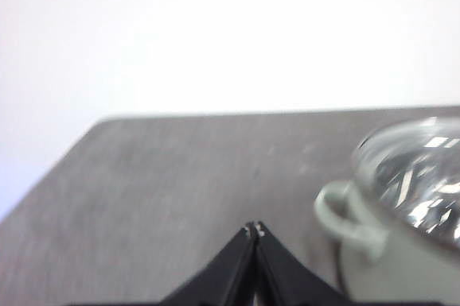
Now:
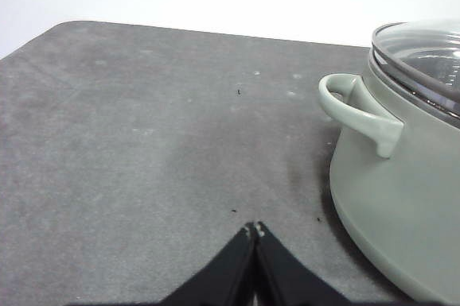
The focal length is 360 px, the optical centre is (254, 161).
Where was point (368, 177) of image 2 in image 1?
[367, 269]
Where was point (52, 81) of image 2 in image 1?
[98, 181]
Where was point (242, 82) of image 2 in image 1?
[258, 162]
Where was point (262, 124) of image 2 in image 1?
[279, 205]
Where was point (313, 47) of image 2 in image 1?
[321, 117]
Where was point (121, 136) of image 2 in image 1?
[159, 230]
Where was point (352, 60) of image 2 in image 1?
[357, 126]
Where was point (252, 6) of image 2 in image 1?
[262, 88]
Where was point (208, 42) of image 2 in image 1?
[226, 124]
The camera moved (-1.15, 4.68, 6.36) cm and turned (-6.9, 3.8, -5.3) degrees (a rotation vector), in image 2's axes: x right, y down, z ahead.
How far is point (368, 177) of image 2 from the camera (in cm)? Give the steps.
In image 1: (367, 269)
Lens distortion: small
Corrected for the turn = (367, 269) rotated by (6.9, -3.8, 5.3) degrees = (330, 230)
Shift in y = 230 - 177 = 53 px
Pixels from centre = 230 - 161 = 69 px
Depth = (focal length × move down - pixels from centre × move ahead) / shift = (360 × 4.68 - 69 × 6.36) / 53 = (1684.8 - 438.84) / 53 = 1245.96 / 53 = 23.5 cm
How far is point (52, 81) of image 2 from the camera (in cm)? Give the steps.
In image 1: (98, 181)
Lens distortion: small
Corrected for the turn = (98, 181) rotated by (6.9, -3.8, 5.3) degrees = (69, 121)
Shift in y = 121 - 81 = 40 px
Pixels from centre = 121 - 161 = -40 px
Depth = (focal length × move down - pixels from centre × move ahead) / shift = (360 × 4.68 - (-40) × 6.36) / 40 = (1684.8 - (-254.4)) / 40 = 1939.2 / 40 = 48.5 cm
